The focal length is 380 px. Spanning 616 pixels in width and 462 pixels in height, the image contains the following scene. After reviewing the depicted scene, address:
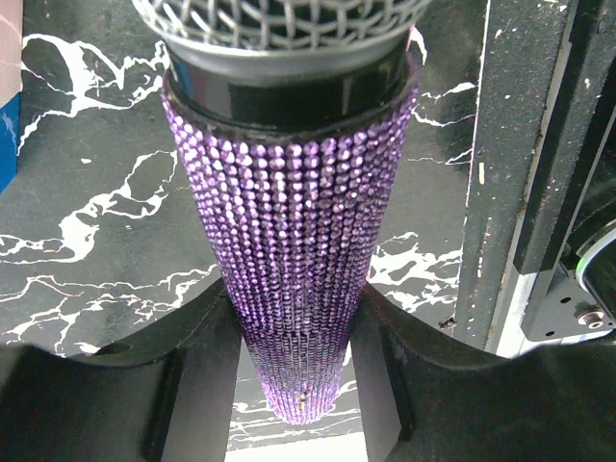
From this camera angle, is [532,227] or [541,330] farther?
[541,330]

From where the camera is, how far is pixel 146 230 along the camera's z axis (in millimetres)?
170

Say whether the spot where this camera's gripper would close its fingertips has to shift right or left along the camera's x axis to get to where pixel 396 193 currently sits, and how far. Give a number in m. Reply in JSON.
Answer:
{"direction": "right", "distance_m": 0.043}

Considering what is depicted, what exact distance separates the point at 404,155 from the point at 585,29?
0.072m

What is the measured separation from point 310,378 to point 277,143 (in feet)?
0.339

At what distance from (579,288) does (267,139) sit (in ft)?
0.780

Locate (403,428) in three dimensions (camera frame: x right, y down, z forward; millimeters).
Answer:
(18, 34, 66)

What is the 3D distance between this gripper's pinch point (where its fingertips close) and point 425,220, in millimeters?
71

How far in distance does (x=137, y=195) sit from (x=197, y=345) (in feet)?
0.314

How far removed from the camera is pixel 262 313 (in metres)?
0.101

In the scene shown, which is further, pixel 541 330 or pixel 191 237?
pixel 541 330

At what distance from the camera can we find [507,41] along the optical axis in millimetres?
129

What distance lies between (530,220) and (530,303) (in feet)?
0.248

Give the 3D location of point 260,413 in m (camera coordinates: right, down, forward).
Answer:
(-0.036, 0.157, 0.329)

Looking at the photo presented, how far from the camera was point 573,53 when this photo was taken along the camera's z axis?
0.133 meters

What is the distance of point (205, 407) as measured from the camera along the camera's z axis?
8.9 centimetres

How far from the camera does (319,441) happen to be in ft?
1.280

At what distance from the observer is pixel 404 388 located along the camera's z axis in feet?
0.218

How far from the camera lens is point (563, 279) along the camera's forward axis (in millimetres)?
211

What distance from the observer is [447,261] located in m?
0.199

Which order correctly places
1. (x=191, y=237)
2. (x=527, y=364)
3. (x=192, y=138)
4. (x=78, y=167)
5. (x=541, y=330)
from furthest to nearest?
(x=541, y=330) > (x=191, y=237) > (x=78, y=167) > (x=192, y=138) > (x=527, y=364)

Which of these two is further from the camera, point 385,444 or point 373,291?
point 373,291

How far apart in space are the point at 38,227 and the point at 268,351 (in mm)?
121

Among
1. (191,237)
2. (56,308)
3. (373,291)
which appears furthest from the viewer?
(56,308)

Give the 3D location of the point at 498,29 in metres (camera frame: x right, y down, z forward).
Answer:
(0.066, -0.069, 0.125)

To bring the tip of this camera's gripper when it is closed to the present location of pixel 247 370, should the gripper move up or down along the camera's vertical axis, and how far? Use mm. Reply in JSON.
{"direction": "down", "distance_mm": 80}

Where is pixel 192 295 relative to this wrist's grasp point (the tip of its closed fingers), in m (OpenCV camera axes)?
(-0.058, 0.016, 0.056)
